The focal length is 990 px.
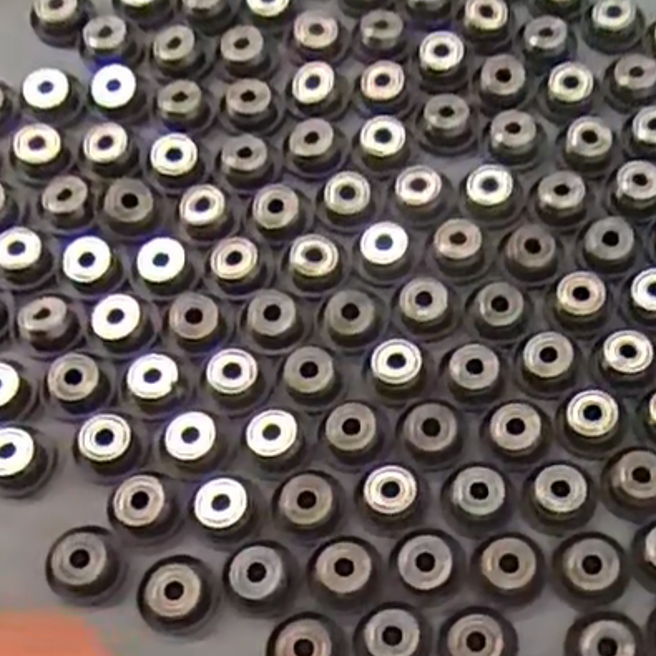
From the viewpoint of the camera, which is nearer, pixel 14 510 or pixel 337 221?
pixel 14 510

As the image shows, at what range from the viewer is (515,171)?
487mm

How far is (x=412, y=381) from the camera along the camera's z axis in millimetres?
441

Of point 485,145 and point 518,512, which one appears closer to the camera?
point 518,512

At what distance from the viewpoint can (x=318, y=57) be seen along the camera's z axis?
53.7 centimetres

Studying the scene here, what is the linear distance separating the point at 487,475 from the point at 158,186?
0.220 meters

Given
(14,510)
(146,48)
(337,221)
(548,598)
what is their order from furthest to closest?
(146,48), (337,221), (14,510), (548,598)

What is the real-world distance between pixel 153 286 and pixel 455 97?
175mm

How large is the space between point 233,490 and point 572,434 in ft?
0.486

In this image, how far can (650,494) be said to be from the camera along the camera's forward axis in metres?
0.399

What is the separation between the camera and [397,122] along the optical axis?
0.502 meters

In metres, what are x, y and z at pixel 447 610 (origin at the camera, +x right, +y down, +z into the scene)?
(0.049, 0.116, 0.394)

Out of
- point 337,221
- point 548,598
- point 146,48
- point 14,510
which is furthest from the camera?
point 146,48

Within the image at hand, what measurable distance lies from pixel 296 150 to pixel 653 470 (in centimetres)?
23.6

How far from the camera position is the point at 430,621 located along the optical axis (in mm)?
391

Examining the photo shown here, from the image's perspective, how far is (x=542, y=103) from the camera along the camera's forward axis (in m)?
0.512

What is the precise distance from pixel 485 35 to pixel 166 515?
0.294 m

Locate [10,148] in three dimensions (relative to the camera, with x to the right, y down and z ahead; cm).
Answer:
(-15.3, -8.5, 53.2)

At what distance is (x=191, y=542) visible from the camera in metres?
0.423

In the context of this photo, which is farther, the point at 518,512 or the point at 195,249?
the point at 195,249

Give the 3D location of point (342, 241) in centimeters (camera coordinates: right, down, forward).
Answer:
(0.9, -4.0, 48.6)

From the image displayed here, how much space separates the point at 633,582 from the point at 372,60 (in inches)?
12.01

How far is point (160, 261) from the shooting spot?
481mm
